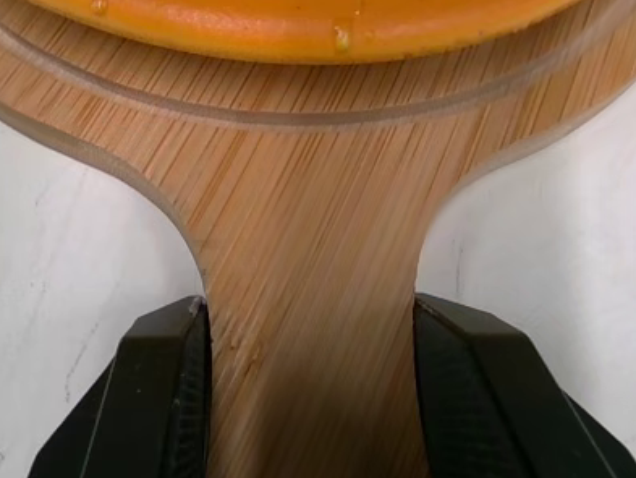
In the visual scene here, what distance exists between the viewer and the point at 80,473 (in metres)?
0.059

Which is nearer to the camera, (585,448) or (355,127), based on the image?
(585,448)

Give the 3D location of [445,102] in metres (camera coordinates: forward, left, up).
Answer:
(0.111, -0.021, 0.023)

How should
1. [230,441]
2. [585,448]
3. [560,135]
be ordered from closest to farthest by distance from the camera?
[585,448], [230,441], [560,135]

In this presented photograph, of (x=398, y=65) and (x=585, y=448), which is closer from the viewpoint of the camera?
(x=585, y=448)

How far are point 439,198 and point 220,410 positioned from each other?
48mm

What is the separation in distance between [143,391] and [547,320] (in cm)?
7.5

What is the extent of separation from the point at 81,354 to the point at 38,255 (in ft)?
0.067

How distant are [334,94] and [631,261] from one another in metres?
0.062

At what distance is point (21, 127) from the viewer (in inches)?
4.37

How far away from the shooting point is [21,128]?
11.1 centimetres

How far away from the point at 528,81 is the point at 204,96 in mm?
56

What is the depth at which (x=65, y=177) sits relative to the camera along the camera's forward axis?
11.2cm

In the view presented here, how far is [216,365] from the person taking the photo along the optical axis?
0.091 m

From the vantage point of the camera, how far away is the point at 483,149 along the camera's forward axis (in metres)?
0.109

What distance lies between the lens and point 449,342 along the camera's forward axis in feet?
0.261

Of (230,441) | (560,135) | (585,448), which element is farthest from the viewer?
(560,135)

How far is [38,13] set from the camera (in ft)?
0.359

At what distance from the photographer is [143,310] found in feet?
0.343

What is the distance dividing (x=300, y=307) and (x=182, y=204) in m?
0.025

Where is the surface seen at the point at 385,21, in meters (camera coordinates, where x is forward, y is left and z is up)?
(0.097, -0.010, 0.032)

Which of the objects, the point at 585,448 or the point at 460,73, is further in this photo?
the point at 460,73

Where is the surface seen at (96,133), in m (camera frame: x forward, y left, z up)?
(0.105, 0.038, 0.018)
